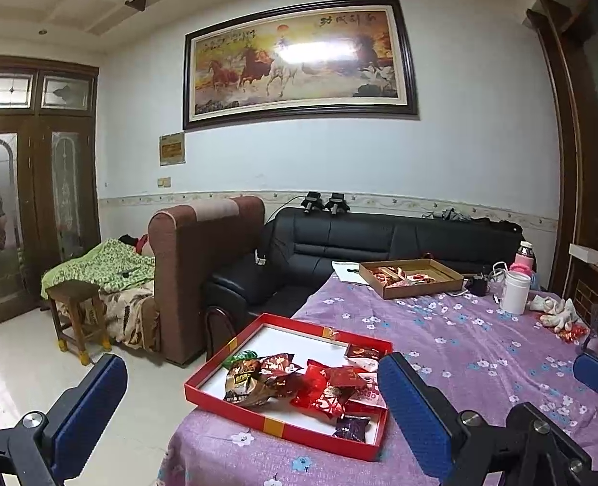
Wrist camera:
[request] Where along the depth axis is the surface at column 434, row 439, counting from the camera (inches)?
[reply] approx. 2.6 in
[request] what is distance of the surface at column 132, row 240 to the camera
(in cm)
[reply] approx. 269.1 cm
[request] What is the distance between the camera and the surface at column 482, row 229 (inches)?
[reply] approx. 66.2 in
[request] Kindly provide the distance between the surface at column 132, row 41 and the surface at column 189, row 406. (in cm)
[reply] approx. 363.2 cm
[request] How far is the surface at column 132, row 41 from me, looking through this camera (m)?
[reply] approx. 2.429 m
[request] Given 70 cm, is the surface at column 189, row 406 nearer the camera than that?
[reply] no
